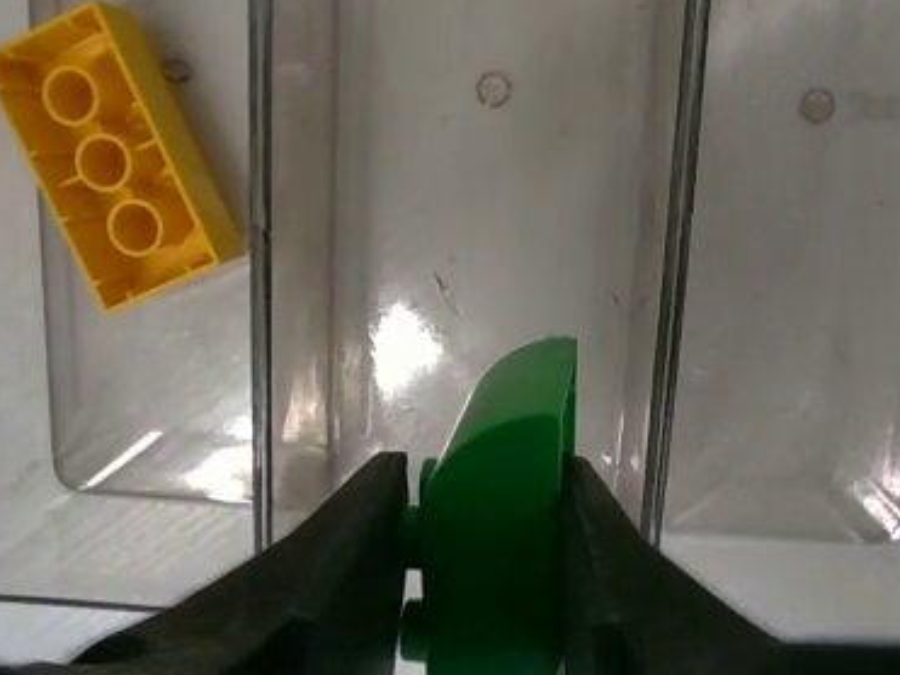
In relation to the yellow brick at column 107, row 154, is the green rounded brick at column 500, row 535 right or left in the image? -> right
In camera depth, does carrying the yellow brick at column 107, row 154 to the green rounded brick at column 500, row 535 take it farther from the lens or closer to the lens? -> closer
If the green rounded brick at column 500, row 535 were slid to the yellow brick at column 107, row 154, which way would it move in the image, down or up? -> up
